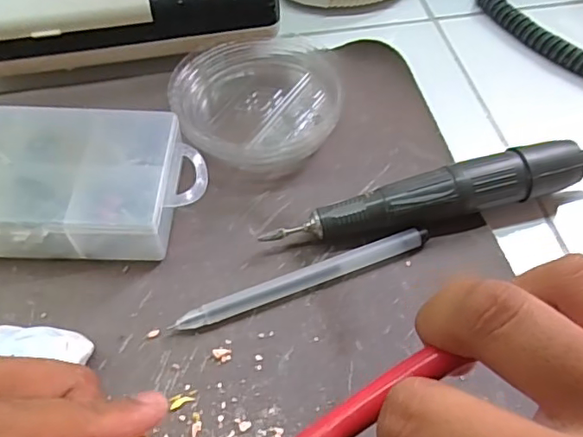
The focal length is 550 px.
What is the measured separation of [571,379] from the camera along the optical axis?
0.117 m

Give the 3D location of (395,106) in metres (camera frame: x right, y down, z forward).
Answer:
(0.062, -0.067, 0.327)

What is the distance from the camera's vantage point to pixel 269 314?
0.843ft

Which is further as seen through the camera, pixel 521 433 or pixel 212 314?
pixel 212 314

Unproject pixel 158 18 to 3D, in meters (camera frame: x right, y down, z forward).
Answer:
(-0.074, -0.112, 0.312)

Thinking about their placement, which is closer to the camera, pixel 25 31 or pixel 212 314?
pixel 212 314

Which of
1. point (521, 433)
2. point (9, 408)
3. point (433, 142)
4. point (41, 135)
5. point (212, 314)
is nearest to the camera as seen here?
point (521, 433)

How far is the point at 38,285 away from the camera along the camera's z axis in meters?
0.266

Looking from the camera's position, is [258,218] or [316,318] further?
[258,218]

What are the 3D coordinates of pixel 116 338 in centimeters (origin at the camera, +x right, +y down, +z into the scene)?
(-7.8, 5.4, 25.0)

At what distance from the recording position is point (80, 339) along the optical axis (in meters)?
0.240

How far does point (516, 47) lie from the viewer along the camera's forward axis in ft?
1.209

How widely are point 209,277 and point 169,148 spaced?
0.066 metres

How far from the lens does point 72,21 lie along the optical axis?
304 millimetres

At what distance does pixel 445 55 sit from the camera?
1.195ft

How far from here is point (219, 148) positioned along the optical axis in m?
0.307

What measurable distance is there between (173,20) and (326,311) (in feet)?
0.606

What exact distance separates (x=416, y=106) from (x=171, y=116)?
0.473 feet

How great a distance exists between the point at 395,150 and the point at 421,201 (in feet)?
0.190

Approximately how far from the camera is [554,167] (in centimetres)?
27.1

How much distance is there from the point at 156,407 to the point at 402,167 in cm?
19.2

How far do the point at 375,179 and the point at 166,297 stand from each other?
0.126 metres

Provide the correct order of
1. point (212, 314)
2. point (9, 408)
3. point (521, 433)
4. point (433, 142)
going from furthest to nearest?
point (433, 142), point (212, 314), point (9, 408), point (521, 433)
